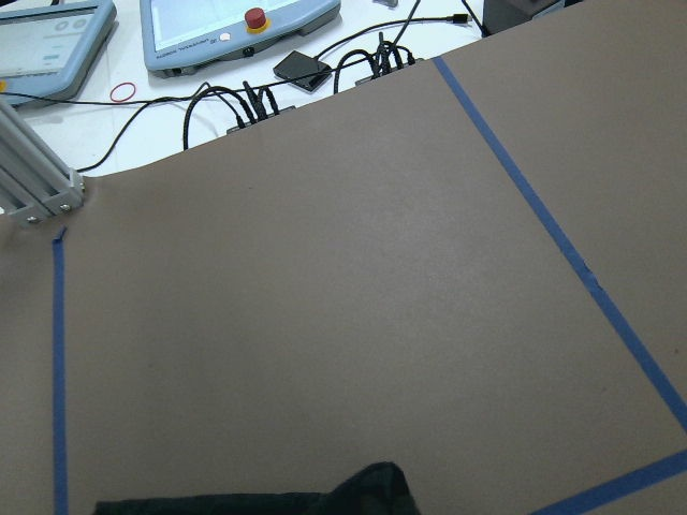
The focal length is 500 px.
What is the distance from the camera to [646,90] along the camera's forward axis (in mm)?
435

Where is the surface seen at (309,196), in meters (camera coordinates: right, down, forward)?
(-0.031, -0.052, 0.439)

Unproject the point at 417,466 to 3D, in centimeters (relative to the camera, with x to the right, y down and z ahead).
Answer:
(4.5, 13.2, 31.1)

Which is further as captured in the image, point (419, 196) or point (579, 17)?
point (579, 17)

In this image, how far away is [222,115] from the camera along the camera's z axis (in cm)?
67.5

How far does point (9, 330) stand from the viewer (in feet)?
1.377

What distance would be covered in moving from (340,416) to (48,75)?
0.712 meters

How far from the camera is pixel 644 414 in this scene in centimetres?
30.4

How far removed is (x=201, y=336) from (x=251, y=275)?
0.062m

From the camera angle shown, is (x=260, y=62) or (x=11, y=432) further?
(x=260, y=62)

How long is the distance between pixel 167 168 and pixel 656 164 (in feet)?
1.418

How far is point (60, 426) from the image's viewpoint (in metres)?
0.367

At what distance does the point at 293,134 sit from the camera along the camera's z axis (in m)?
0.482

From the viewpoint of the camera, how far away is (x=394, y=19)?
716 mm

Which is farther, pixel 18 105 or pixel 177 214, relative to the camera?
pixel 18 105

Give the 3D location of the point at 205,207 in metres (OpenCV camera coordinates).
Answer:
(-0.127, -0.044, 0.454)

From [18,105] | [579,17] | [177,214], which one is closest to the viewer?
[177,214]

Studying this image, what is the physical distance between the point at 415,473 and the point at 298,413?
0.285 ft

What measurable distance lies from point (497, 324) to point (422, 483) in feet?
0.388

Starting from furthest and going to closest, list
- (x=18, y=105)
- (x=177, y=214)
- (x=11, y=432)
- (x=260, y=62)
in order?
(x=18, y=105)
(x=260, y=62)
(x=177, y=214)
(x=11, y=432)

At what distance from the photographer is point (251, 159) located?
18.70 inches

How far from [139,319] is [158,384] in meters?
0.062

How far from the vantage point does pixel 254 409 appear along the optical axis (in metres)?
0.349
